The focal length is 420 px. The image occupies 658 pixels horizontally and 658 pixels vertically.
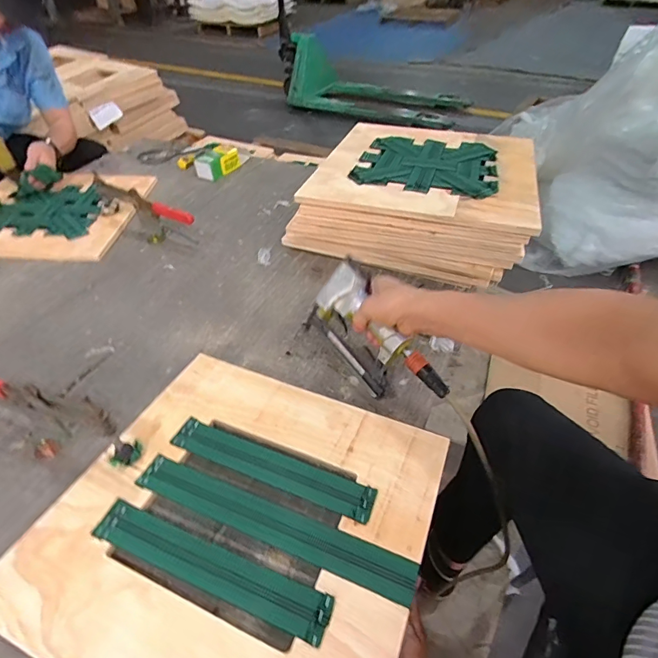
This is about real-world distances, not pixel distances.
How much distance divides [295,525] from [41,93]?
151.9 centimetres

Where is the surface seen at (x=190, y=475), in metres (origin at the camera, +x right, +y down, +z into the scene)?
(-0.179, 0.190, 0.535)

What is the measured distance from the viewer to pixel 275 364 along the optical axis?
69.1 cm

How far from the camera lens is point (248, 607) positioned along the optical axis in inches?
16.65

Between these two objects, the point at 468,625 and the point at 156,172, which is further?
the point at 156,172

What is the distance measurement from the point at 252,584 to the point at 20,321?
662 millimetres

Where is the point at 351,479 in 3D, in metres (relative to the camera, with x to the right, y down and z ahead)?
(0.029, 0.195, 0.527)

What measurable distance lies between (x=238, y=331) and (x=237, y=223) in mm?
397

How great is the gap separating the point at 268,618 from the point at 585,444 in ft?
1.508

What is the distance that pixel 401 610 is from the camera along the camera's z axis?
415mm

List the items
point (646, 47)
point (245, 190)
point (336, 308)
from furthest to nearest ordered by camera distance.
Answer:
point (646, 47) → point (245, 190) → point (336, 308)

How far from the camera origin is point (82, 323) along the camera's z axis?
784mm

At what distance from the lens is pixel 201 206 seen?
110.4 centimetres

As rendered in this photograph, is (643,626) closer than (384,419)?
Yes

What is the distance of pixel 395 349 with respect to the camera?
0.613 meters

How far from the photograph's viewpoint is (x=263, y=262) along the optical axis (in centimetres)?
91.0

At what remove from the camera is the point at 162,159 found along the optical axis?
130.0 centimetres

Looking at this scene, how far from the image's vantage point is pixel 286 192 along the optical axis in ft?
3.742

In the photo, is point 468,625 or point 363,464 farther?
point 468,625

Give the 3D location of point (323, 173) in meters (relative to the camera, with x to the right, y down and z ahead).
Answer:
(-0.011, -0.314, 0.859)

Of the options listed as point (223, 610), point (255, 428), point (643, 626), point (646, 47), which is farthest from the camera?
point (646, 47)

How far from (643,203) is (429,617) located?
1.504 m

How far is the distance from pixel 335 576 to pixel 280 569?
0.066m
